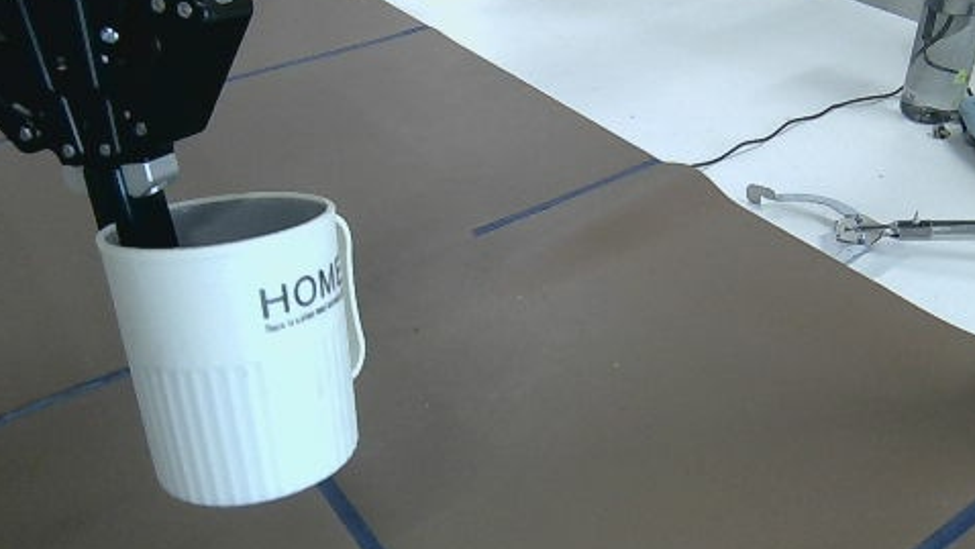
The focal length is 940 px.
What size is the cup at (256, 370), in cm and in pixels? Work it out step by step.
True size ≈ 12.4 cm
Edge pixels: (213, 198), (288, 493)
Apparent size = √((288 − 213)² + (493 − 198)²) = 304 px
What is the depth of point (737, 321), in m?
0.645
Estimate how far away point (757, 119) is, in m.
1.117
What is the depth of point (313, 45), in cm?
105.6
